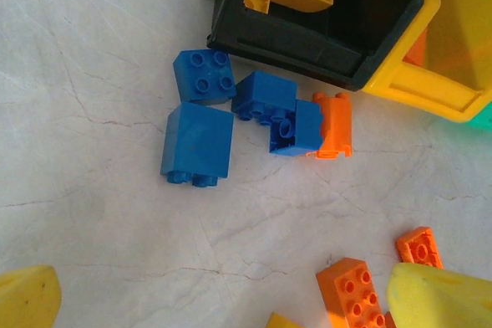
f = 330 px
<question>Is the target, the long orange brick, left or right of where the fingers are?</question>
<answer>Compared with the jaws, the long orange brick is off to the right.</answer>
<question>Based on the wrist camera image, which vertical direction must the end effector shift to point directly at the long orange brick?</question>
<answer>From the wrist cam's viewpoint, getting the tool on the long orange brick means going down.</answer>
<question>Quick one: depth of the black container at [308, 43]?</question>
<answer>Looking through the camera, the black container is about 20.5cm away.</answer>
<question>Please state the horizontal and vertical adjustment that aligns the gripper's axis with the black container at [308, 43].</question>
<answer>In the end effector's frame, pointing the fingers straight at the black container at [308, 43] calls for a shift of 5.5cm to the right and 4.6cm up.</answer>
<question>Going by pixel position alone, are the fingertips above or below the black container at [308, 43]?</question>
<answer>In the photo, the fingertips are below the black container at [308, 43].</answer>
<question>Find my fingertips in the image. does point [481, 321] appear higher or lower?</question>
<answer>Point [481, 321] is lower in the image.</answer>
